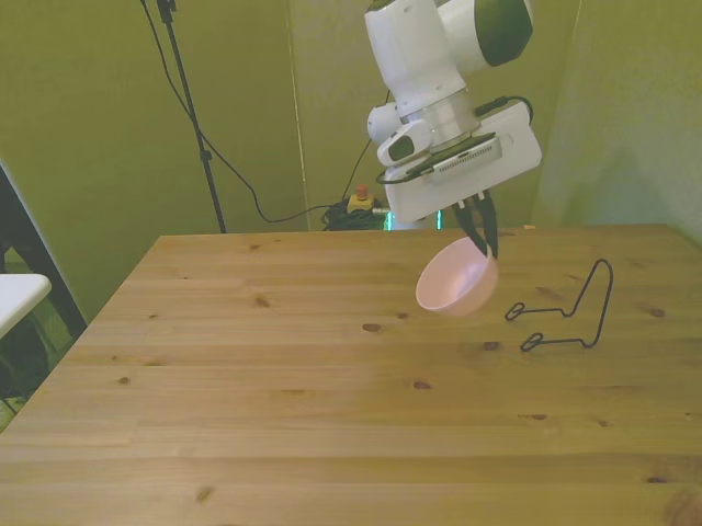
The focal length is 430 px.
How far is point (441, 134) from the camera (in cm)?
50.1
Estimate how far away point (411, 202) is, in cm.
55.4
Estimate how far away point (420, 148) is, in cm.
51.4
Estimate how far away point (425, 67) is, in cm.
47.8
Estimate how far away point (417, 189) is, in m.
0.548
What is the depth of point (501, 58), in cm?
53.3
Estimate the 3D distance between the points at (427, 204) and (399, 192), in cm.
3.9
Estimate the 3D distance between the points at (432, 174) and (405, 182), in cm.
3.5
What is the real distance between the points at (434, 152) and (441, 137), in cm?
3.0
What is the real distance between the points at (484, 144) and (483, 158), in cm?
1.7
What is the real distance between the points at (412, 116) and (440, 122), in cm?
3.3
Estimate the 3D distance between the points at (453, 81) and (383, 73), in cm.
8.1
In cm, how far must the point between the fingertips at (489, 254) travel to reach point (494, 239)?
2.8
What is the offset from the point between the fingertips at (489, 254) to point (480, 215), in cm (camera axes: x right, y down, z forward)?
-2.1, -5.1, -3.0
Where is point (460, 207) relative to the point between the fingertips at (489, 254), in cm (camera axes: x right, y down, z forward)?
-4.9, -6.0, -3.3
